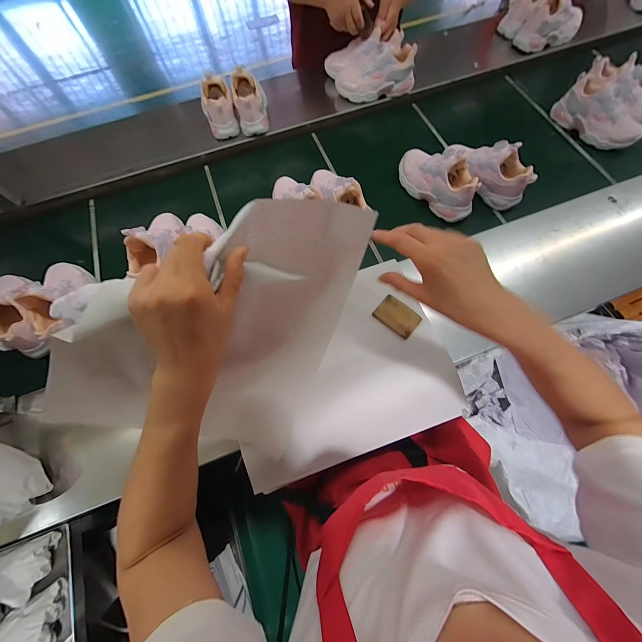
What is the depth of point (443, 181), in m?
0.604
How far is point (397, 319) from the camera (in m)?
0.471
